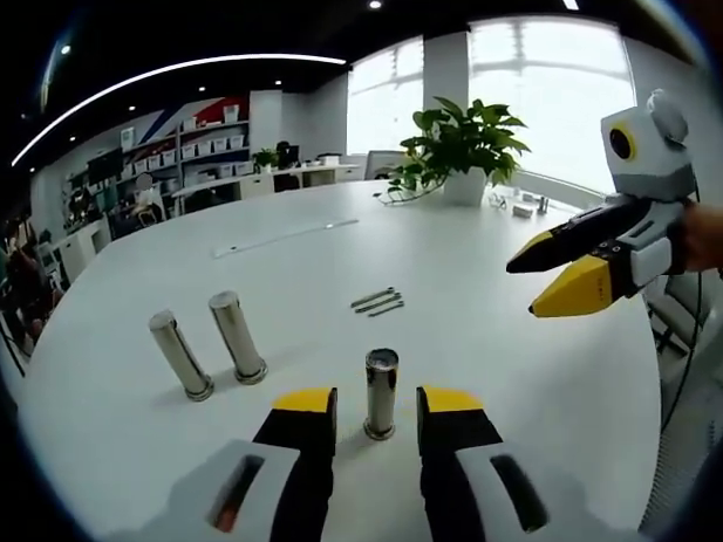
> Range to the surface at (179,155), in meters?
The camera is 3.476 meters from the surface at (179,155).
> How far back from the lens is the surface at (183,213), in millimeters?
About 2591 millimeters.
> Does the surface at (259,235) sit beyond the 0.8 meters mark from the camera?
no
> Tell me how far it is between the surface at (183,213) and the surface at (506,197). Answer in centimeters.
I'd say 346.1 centimeters.
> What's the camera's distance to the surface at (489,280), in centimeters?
28.8 centimeters, roughly.
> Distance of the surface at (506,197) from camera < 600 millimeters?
no
